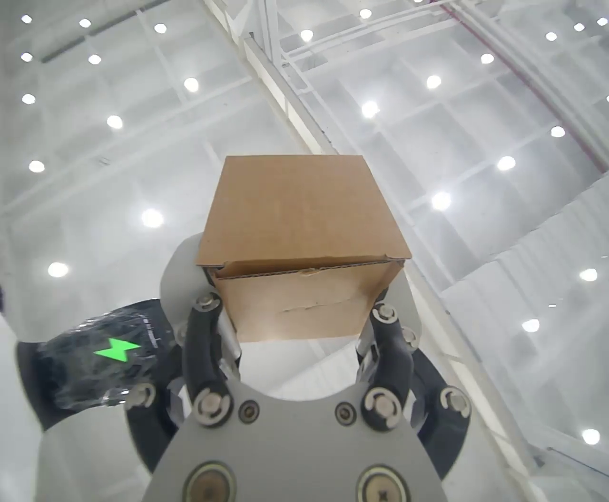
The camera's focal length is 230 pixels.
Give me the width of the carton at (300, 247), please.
8.0 centimetres
